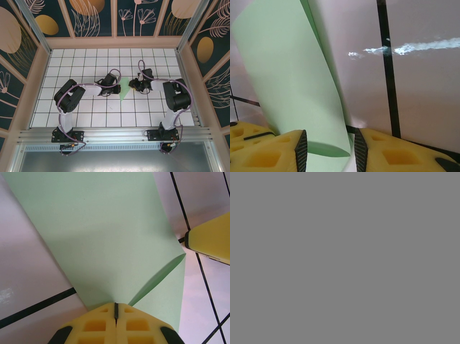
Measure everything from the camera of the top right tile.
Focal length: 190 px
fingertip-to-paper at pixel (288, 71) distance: 2.1 inches
